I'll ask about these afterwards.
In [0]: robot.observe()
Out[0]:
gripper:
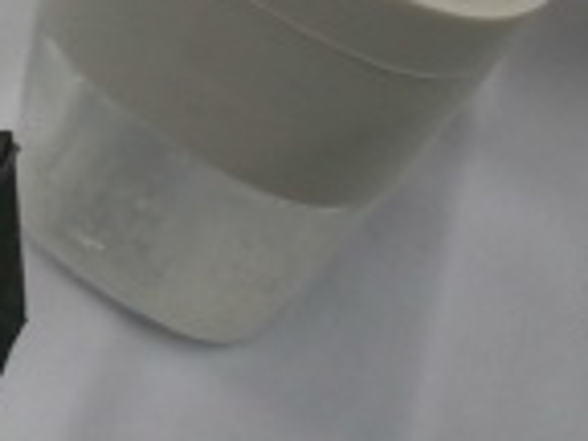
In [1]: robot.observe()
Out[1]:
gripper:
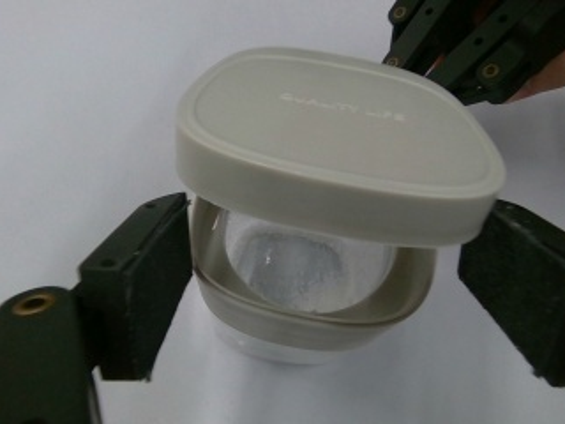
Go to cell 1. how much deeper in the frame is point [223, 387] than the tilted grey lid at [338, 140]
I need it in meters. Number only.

0.105

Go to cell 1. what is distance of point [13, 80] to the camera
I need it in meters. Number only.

0.254

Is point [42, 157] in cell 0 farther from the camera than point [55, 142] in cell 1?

nope

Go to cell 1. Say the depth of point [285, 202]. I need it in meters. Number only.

0.070

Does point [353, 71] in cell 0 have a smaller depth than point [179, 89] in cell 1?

yep

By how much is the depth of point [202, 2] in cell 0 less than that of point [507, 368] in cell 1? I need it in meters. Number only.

0.075

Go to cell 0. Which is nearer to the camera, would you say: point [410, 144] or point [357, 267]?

point [410, 144]

